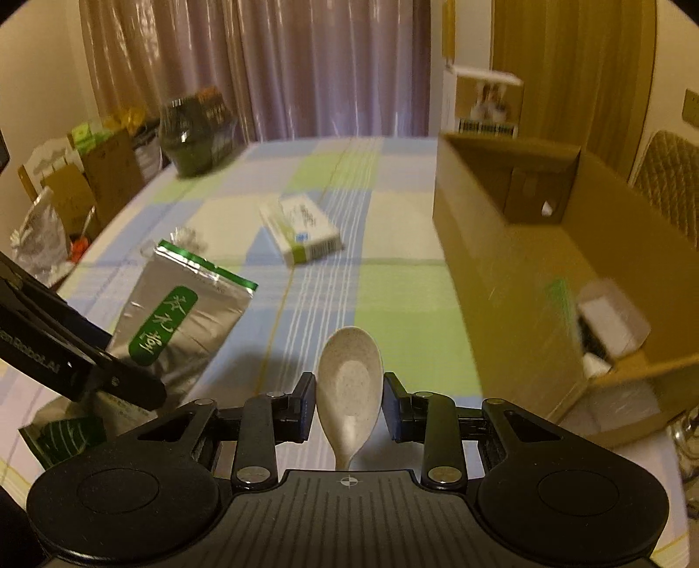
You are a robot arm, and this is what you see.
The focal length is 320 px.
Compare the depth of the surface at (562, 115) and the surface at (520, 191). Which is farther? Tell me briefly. The surface at (562, 115) is farther.
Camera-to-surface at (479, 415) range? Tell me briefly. Maybe 86 millimeters.
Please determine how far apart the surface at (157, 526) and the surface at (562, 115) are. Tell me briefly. 901 millimeters or so.
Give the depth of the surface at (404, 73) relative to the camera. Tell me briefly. Looks like 1180 millimeters.
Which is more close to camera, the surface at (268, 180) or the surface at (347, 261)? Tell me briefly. The surface at (347, 261) sits closer.
